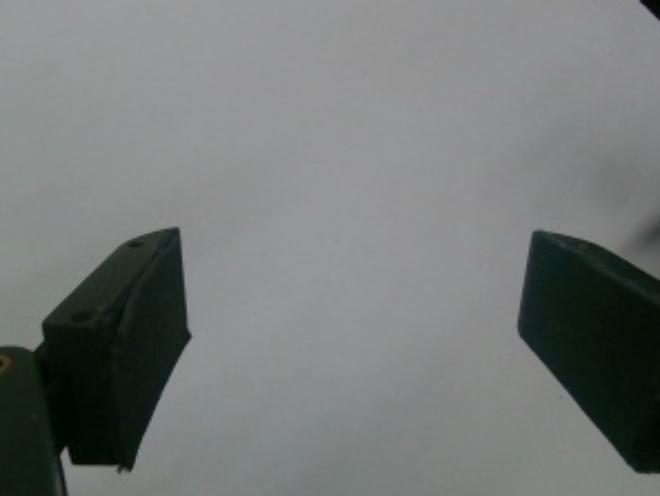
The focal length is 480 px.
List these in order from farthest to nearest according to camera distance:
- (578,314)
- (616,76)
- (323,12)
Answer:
1. (616,76)
2. (323,12)
3. (578,314)

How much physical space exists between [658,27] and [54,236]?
0.485 metres

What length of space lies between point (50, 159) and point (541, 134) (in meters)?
0.286

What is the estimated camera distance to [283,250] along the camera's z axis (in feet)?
0.742

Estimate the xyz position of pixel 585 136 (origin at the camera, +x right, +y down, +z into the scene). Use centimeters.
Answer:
(17.3, -7.5, 33.6)

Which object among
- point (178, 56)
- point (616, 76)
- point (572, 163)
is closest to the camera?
point (178, 56)

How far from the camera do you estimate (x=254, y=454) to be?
0.618ft

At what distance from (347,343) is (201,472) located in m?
0.081

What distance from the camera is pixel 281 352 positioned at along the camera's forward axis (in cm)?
20.7

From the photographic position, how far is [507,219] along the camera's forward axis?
0.284 m

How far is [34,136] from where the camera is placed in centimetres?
20.4

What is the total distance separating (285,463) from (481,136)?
0.719 ft

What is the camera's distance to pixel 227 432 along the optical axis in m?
0.188

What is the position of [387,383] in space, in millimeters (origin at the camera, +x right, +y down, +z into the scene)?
(26, 62, 220)

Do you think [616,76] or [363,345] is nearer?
[363,345]

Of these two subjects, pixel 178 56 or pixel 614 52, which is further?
pixel 614 52

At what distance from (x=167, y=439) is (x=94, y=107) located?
151 mm

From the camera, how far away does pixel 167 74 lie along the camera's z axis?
239mm

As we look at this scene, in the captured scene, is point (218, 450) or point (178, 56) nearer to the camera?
point (218, 450)

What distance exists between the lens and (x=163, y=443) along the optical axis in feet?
0.586

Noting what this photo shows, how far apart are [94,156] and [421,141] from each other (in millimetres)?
174

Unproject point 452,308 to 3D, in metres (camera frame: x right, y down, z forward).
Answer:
(0.061, 0.030, 0.247)

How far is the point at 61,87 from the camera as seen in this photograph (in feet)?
0.709
